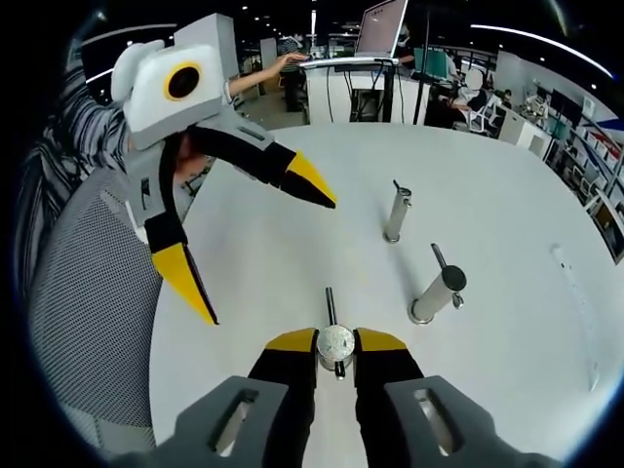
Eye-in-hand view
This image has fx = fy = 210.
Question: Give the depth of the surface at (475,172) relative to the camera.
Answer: It's 0.312 m away.

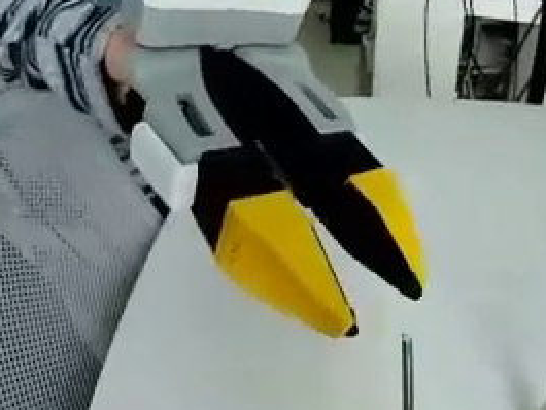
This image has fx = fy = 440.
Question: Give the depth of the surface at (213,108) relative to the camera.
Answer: It's 0.152 m away.

